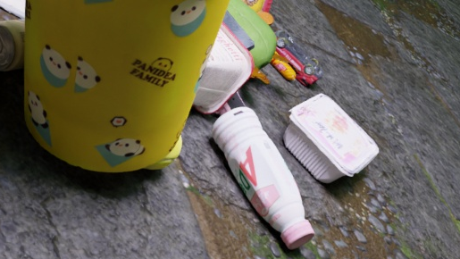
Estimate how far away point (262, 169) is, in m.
1.05
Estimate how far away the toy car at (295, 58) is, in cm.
151.2
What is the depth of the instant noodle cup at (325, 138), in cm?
130.3
